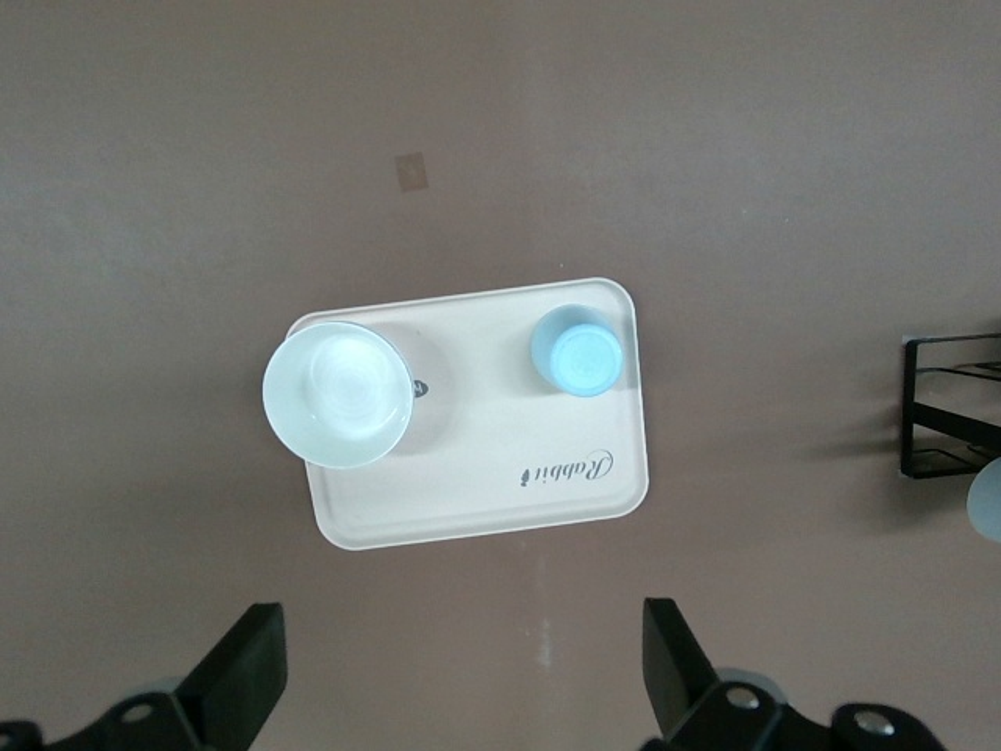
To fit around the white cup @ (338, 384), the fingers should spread 12 centimetres.
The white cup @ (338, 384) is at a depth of 52 centimetres.
